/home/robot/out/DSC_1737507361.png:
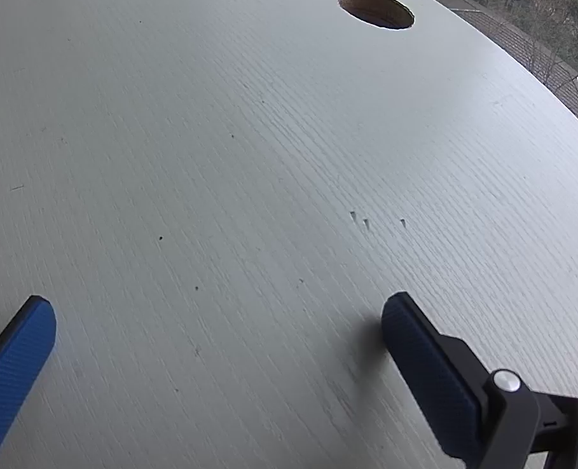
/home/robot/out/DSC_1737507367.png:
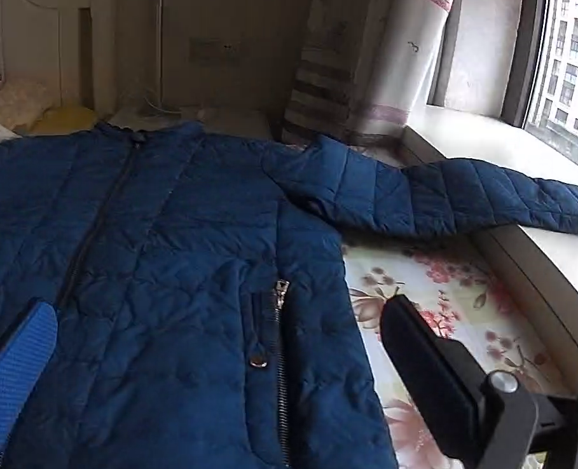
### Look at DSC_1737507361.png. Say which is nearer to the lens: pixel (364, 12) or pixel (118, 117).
pixel (118, 117)

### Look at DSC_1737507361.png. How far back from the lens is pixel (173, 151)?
149 mm

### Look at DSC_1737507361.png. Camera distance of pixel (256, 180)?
147 mm

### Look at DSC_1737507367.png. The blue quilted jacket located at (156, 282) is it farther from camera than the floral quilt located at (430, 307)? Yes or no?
no

